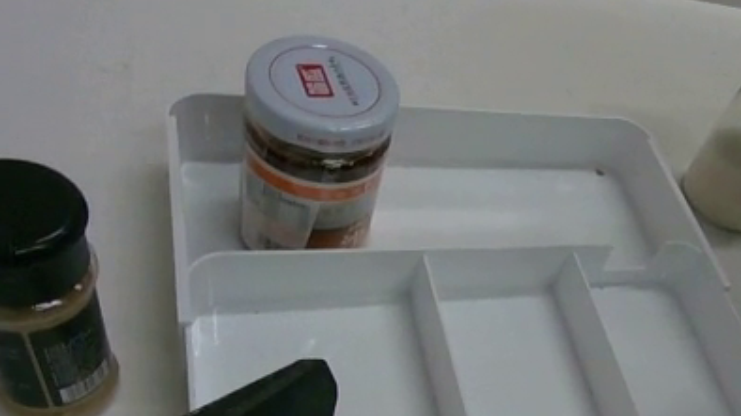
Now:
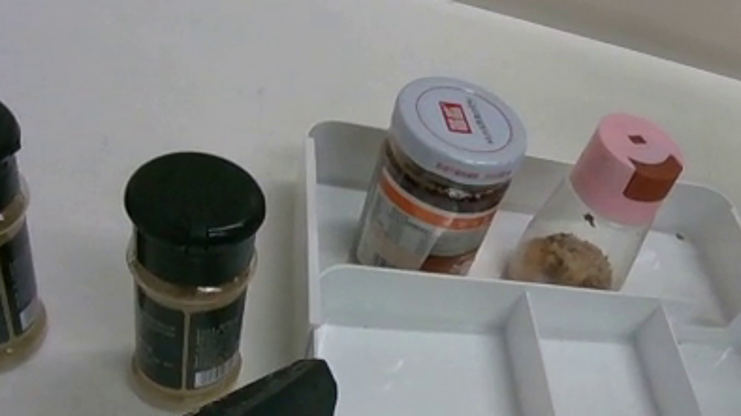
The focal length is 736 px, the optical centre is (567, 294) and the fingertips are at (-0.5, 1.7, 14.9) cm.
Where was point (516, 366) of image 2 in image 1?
[422, 331]
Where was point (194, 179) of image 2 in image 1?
out of view
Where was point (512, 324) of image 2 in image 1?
[415, 290]
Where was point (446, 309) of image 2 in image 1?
[339, 284]
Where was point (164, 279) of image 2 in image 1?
out of view
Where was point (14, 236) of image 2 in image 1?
out of view
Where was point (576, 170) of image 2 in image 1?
[467, 115]
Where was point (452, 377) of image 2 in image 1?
[353, 351]
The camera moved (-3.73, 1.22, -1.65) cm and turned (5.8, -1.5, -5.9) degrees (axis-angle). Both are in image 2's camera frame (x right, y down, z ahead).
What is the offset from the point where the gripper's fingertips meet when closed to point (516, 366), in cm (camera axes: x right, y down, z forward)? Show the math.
Match in image 1: (422, 331)
Lens distortion: small
Without the rotation = (422, 331) rotated by (-5.8, 1.5, 5.9) degrees = (434, 392)
Shift in x = 434 - 516 = -82 px
Pixels from centre = 434 - 567 = -133 px
Depth = (focal length * move right - pixels from centre * move ahead) / shift = (736 * (-3.73) - (-133) * (-1.65)) / (-82) = (-2745.28 - 219.45) / (-82) = -2964.73 / (-82) = 36.2 cm
Right of the camera = (x - centre x) * depth / focal length = (516 - 567) * 36.2 / 736 = -2.5 cm
Down from the camera = (y - centre y) * depth / focal length = (366 - 294) * 36.2 / 736 = 3.5 cm
Offset = (right, down, depth) - fingertips = (-2.5, 3.5, 36.2) - (-0.5, 1.7, 14.9) = (-2.0, 1.8, 21.3) cm
If I closed now, would that point be between the fingertips? no
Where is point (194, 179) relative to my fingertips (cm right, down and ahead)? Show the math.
Match in image 1: out of view, so can't triangulate
Estimated depth ≈ 23.6 cm
Right of the camera = (x - centre x) * depth / focal length = (194 - 567) * 23.6 / 736 = -12.0 cm
Down from the camera = (y - centre y) * depth / focal length = (179 - 294) * 23.6 / 736 = -3.7 cm
Offset = (right, down, depth) - fingertips = (-12.0, -3.7, 23.6) - (-0.5, 1.7, 14.9) = (-11.5, -5.4, 8.7) cm
If I closed now, would that point be between the fingertips? no
